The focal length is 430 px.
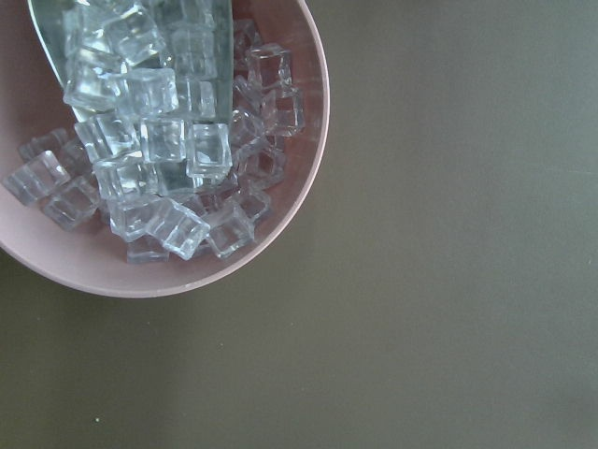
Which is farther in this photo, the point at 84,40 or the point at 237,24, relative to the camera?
the point at 237,24

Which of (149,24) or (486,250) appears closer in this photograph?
(149,24)

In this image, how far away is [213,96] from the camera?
0.232 metres

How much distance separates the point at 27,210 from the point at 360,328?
0.767ft

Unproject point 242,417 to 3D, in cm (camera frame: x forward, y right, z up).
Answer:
(32.9, -4.4, -14.8)

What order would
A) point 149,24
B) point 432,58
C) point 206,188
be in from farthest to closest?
point 432,58 > point 206,188 > point 149,24

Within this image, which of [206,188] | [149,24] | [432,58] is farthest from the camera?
[432,58]

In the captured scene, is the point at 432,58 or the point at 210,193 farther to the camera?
the point at 432,58

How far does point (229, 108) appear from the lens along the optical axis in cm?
22.7

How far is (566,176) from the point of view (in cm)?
32.1

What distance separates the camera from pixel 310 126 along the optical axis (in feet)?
0.813

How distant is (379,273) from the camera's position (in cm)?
32.3

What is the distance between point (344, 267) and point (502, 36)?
0.203 m

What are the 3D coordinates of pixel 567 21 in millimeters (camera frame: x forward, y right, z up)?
(313, 195, 146)

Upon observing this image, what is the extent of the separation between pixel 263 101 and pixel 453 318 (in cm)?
21.1

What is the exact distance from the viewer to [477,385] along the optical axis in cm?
33.2

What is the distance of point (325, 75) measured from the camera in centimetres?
21.8

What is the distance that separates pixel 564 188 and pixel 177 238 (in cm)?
28.1

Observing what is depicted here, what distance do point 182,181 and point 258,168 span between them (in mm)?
51

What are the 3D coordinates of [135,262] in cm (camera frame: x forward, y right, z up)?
(25.8, -9.9, -2.3)

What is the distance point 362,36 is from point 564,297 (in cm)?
24.8

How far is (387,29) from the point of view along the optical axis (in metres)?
0.310

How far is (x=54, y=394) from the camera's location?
1.060 ft
